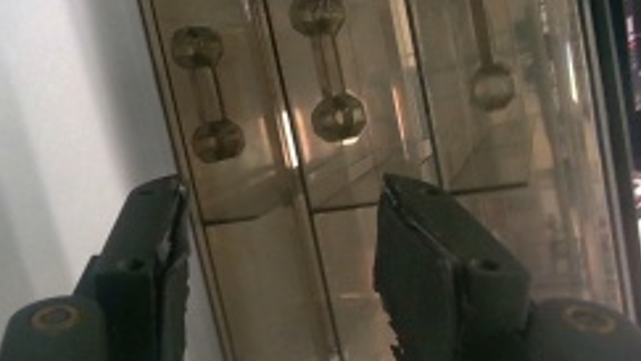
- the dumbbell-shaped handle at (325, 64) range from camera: 0.142 m
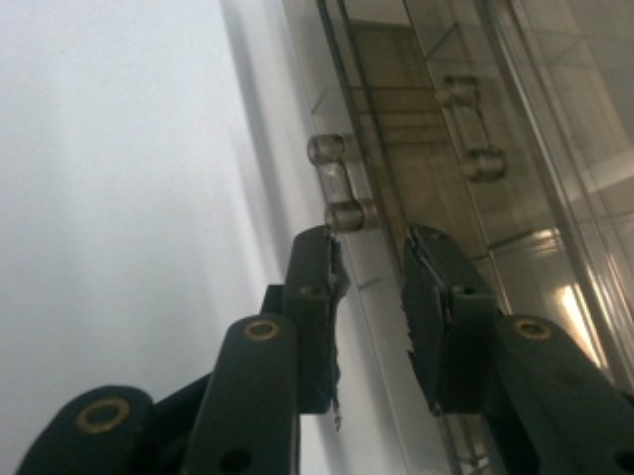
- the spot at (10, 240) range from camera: 0.160 m
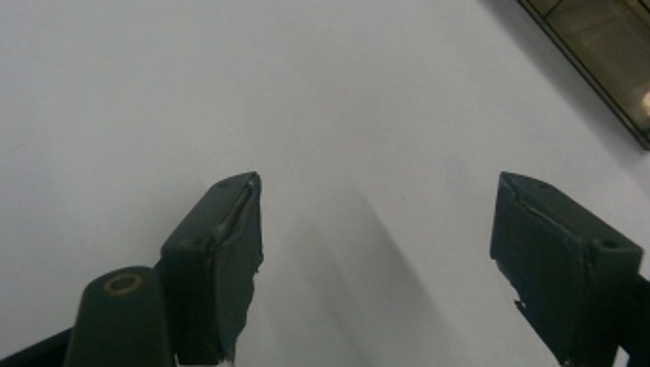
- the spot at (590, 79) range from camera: 0.189 m
